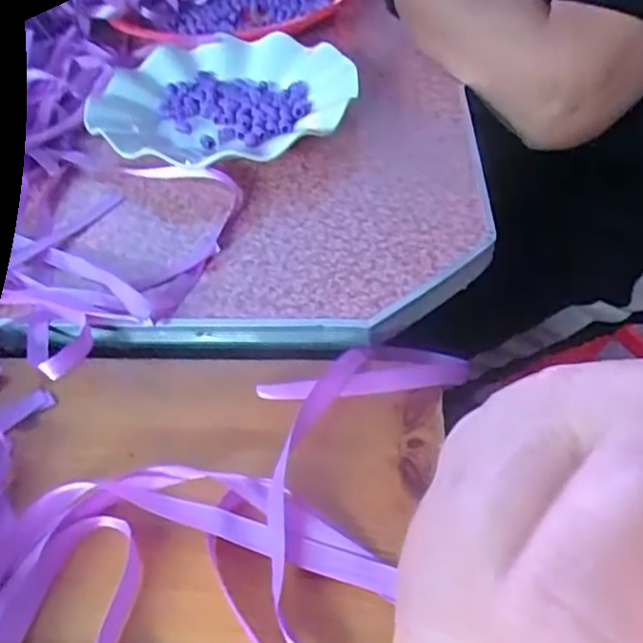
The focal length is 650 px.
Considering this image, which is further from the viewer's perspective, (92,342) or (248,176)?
(248,176)

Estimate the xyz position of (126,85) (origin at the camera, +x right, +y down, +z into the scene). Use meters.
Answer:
(-0.147, -0.178, 0.493)

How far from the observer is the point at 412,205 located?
1.284 ft

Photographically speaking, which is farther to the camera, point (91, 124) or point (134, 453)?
point (91, 124)

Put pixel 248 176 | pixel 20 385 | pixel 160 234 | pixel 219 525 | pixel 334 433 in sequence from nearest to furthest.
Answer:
pixel 219 525 → pixel 334 433 → pixel 20 385 → pixel 160 234 → pixel 248 176

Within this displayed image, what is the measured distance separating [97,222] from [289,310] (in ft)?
0.485

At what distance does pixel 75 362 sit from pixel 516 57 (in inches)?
14.39

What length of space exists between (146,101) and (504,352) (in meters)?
0.428

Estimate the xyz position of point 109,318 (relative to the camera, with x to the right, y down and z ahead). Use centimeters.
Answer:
(-10.6, -0.2, 32.8)

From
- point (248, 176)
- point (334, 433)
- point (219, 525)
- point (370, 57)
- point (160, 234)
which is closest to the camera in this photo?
point (219, 525)

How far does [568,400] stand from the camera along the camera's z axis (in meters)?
0.103

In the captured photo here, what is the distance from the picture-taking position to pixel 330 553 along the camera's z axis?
234 mm

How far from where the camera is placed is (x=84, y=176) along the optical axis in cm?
44.3

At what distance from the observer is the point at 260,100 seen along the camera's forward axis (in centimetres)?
47.8

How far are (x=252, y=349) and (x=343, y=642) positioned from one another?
0.511 feet

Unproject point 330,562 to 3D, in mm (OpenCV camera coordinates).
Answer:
(3, 85, 232)

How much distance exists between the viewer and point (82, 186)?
432mm

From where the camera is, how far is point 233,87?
19.61 inches

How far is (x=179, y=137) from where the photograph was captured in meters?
0.462

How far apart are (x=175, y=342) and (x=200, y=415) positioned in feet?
0.199

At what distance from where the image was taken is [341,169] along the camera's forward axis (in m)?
0.424

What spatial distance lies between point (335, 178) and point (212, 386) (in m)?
0.179

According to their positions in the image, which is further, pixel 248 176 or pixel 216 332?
pixel 248 176
